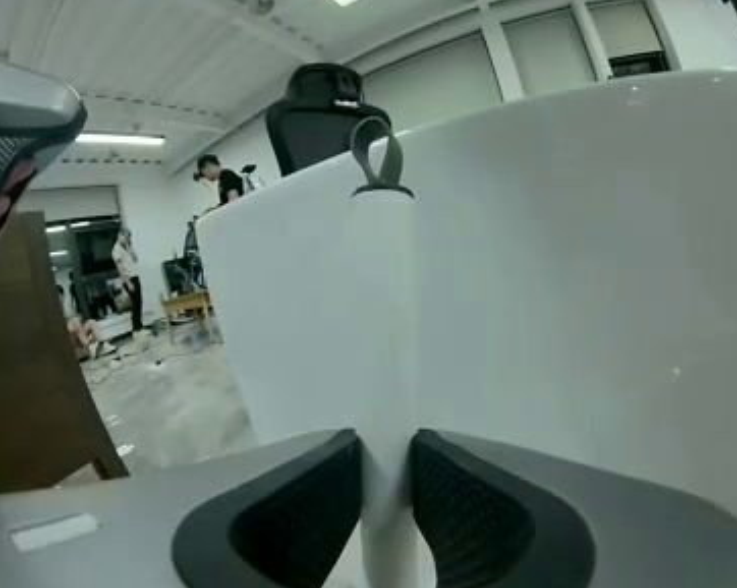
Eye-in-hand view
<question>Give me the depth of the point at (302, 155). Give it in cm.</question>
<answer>93.5 centimeters.</answer>
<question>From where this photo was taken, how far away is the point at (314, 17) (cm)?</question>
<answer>239.8 centimeters.</answer>
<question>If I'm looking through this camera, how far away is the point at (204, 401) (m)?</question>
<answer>1.258 meters.</answer>
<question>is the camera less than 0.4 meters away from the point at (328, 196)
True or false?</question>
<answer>True.</answer>
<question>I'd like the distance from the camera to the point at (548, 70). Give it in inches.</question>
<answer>94.6 inches.</answer>
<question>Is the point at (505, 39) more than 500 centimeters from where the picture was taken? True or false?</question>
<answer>False.</answer>
